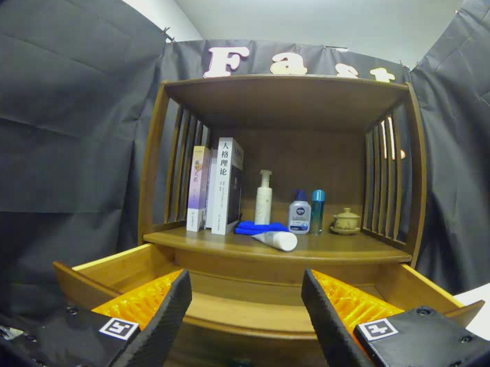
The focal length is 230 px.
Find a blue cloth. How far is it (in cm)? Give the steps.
Location: (248, 228)
Endpoints: (235, 228), (286, 228)
Span in pixels = 286 - 235 = 51 px
Physical span: about 13.0 cm
Distance from the camera = focal length * physical span / span in pixels = 230 * 13.0 / 51 = 58.6 cm
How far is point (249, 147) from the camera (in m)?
0.77
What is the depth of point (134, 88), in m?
1.06
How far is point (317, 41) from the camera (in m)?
2.15
